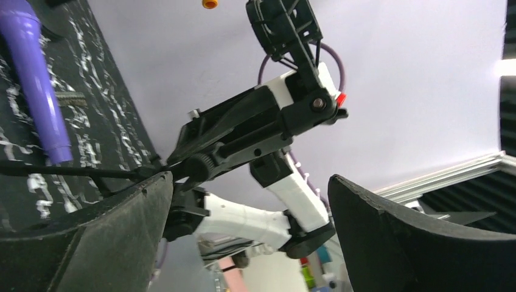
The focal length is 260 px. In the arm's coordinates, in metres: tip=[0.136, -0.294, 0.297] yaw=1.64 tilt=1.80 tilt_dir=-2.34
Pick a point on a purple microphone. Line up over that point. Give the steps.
Purple microphone: pixel (20, 24)
Where the gripper would land: left of the picture
Gap right in the picture ≈ -0.251 m (measured parallel to the ground, though from here the point appears right of the landing spot)
Gap up in the picture ≈ 0.218 m
Picture right, in the arm's axes = (cos(yaw), sin(yaw)) = (cos(1.64), sin(1.64)) = (-0.069, 0.998)
Picture up, in the arm's axes = (-sin(yaw), cos(yaw)) = (-0.998, -0.069)
Move = gap right * picture right + gap up * picture up = -0.251 * (-0.069, 0.998) + 0.218 * (-0.998, -0.069) = (-0.200, -0.266) m
New position = tip + move = (0.136, -0.294) + (-0.200, -0.266) = (-0.064, -0.560) m
Distance to move = sqrt((-0.200)^2 + (-0.266)^2) = 0.333 m
Lined up to begin with (within 0.02 m)? 0.333 >= 0.02, so no
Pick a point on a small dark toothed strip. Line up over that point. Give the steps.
Small dark toothed strip: pixel (69, 98)
Where the gripper would land: left of the picture
Gap right in the picture ≈ -0.164 m (measured parallel to the ground, though from here the point appears right of the landing spot)
Gap up in the picture ≈ 0.299 m
Picture right, in the arm's axes = (cos(yaw), sin(yaw)) = (cos(1.64), sin(1.64)) = (-0.069, 0.998)
Picture up, in the arm's axes = (-sin(yaw), cos(yaw)) = (-0.998, -0.069)
Move = gap right * picture right + gap up * picture up = -0.164 * (-0.069, 0.998) + 0.299 * (-0.998, -0.069) = (-0.287, -0.184) m
New position = tip + move = (0.136, -0.294) + (-0.287, -0.184) = (-0.151, -0.478) m
Distance to move = sqrt((-0.287)^2 + (-0.184)^2) = 0.341 m
Lined up to begin with (within 0.02 m)? 0.341 >= 0.02, so no
